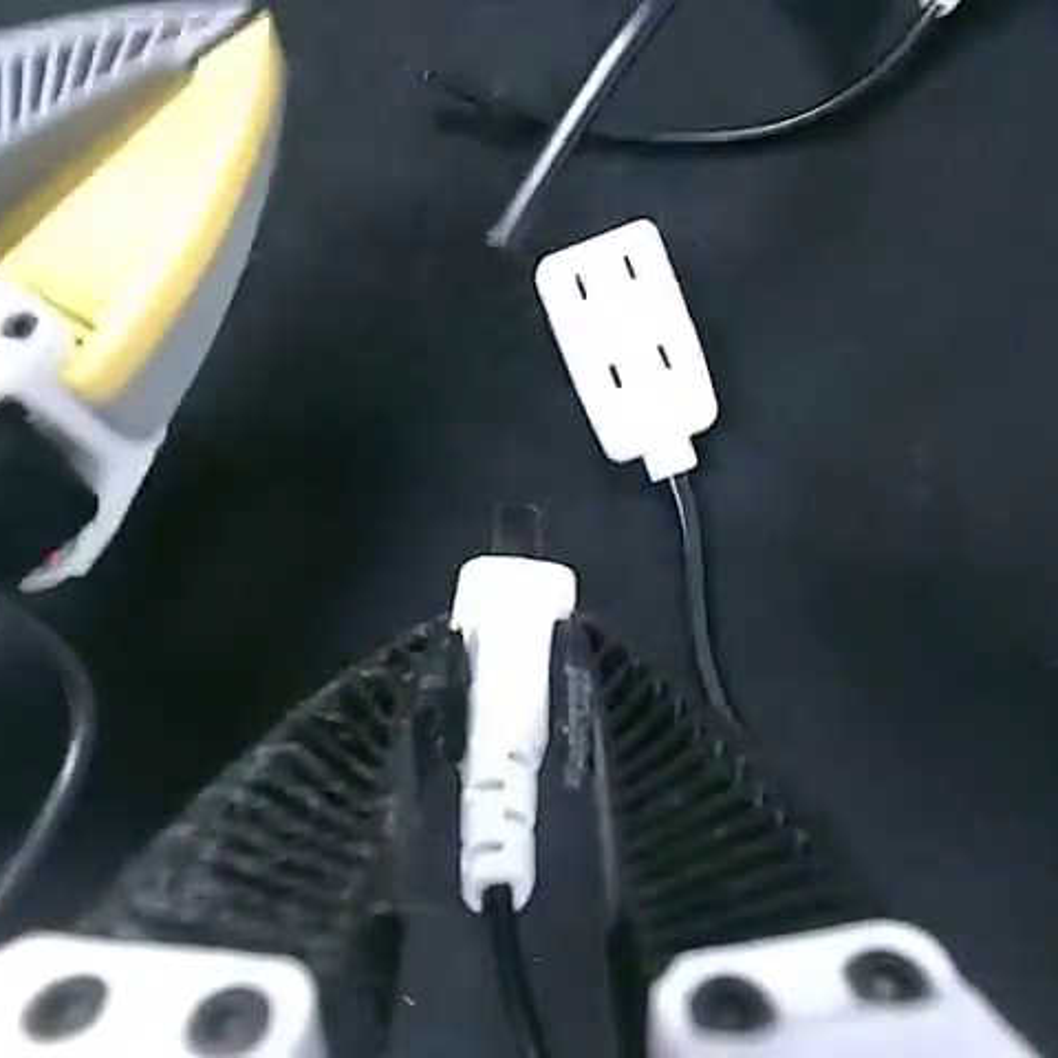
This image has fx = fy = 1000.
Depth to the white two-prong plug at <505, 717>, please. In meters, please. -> Around 0.128 metres.
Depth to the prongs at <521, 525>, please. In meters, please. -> Around 0.149 metres.
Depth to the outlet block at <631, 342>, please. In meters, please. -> Around 0.223 metres.
